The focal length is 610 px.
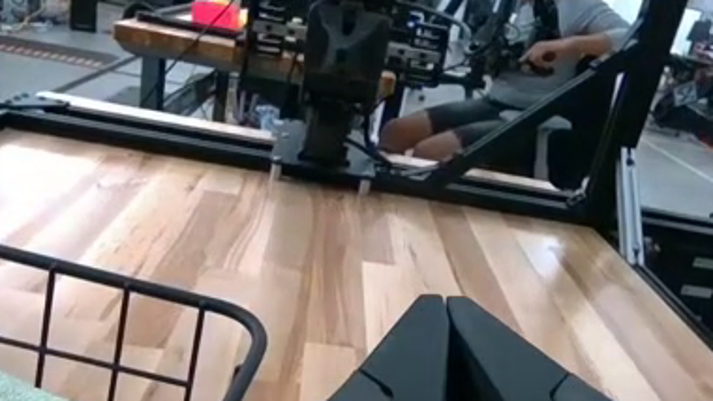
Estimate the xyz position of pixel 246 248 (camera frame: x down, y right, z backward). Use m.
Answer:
(0.044, -0.100, -0.566)

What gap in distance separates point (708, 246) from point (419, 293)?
1.645ft

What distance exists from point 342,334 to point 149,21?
5.434 feet

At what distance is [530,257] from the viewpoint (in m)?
0.666

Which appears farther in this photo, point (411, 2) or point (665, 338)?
point (411, 2)

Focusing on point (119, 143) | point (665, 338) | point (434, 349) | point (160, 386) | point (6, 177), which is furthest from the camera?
point (119, 143)

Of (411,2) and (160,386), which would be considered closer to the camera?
(160,386)

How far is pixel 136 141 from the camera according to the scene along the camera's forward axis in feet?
2.494

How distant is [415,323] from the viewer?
0.292ft

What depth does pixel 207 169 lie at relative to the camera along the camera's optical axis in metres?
0.739

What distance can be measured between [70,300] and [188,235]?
5.59 inches

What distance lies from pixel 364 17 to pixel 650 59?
0.357 m

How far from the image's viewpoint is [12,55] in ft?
14.714

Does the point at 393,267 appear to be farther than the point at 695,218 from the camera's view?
No

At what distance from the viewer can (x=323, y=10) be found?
26.60 inches

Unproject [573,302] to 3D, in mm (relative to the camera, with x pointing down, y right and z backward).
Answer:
(99, 211, -575)

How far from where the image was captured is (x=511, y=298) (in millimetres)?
562

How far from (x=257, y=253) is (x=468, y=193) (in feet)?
1.103

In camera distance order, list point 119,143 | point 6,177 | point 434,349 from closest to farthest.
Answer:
point 434,349
point 6,177
point 119,143

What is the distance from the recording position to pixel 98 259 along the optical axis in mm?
501

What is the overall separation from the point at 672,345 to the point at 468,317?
1.717 ft

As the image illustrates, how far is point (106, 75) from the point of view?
14.213ft

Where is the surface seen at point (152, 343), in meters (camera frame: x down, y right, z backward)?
(0.096, -0.135, -0.413)
